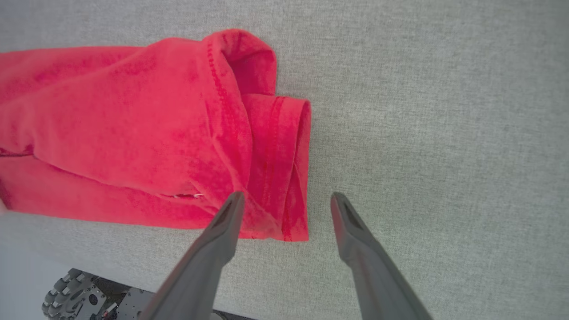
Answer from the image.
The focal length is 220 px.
Camera-to-garment near 133,133 range in centimetres? Round it. Spell it out. -> fourteen centimetres
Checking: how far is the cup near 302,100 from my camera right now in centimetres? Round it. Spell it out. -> no cup in this image
Where in the image can you see a treaded wheel? -> 63,298
Find any red hem and give the pixel. -> 284,169
